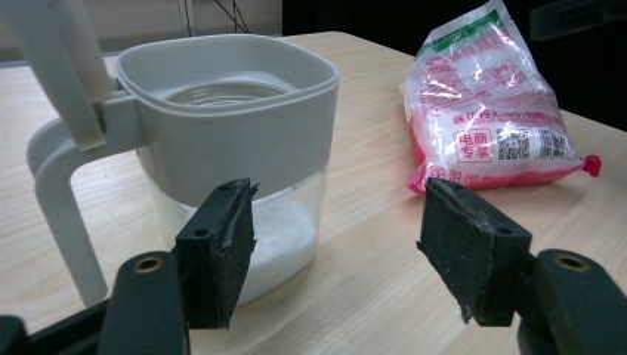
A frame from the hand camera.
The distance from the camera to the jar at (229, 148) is 10.0 cm.
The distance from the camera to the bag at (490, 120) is 22.5 cm.
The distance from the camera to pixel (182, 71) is 14.1 cm.
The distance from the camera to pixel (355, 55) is 52.2 cm.
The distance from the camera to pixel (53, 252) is 17.1 cm.
